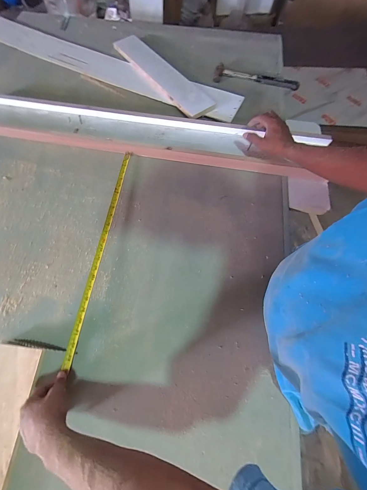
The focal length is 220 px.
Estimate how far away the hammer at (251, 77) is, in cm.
81.0
